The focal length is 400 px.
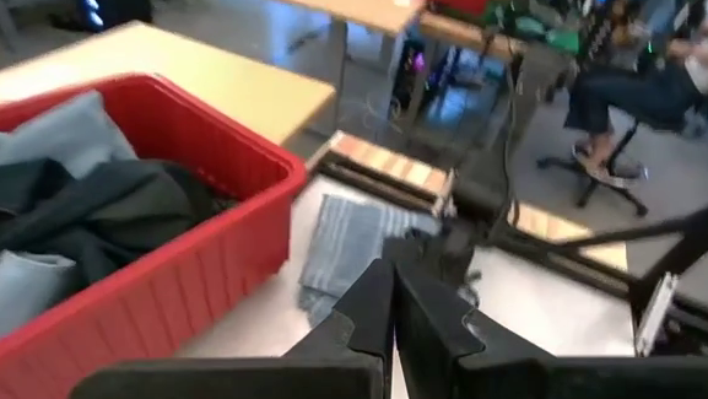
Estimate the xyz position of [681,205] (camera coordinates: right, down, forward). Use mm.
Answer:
(2177, 41, 2609)

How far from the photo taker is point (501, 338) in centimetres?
6.3

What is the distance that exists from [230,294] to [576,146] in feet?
9.663

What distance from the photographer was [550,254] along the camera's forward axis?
32.63 inches

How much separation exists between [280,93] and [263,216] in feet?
2.191

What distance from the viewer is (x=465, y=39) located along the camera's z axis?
6.003 feet

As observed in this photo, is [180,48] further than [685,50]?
No

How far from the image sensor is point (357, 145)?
1037 mm

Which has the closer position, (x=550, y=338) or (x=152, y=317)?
(x=152, y=317)

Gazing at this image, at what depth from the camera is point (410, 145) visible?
2.522 m

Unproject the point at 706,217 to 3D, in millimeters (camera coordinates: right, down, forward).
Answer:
(573, 30, 639)

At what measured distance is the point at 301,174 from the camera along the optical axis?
1.820 feet

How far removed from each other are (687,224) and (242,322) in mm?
753

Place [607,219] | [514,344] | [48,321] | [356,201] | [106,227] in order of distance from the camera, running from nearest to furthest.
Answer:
[514,344] → [48,321] → [106,227] → [356,201] → [607,219]

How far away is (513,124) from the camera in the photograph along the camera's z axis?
0.534 meters

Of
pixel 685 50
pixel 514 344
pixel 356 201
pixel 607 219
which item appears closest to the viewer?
pixel 514 344

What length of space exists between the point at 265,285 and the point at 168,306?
21.5 centimetres

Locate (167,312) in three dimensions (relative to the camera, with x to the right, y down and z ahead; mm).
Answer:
(-231, 140, 486)

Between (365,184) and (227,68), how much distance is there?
1.939ft

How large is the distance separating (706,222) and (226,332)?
0.793 metres

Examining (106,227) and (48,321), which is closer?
(48,321)

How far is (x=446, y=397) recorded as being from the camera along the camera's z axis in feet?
0.202

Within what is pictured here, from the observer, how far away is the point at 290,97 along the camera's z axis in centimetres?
111.5
